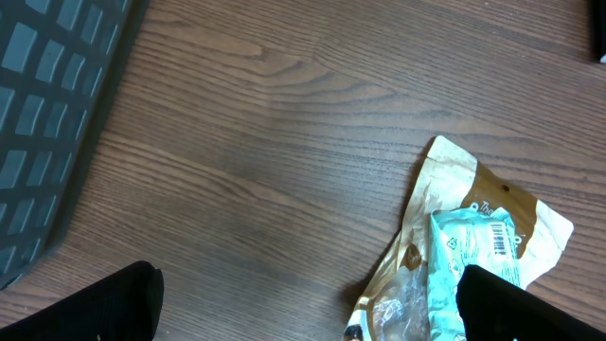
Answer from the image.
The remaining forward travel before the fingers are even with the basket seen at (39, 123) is 0.12 meters.
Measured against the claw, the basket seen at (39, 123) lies left.
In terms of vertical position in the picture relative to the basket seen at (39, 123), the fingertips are further down.
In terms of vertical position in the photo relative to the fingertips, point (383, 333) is further down.
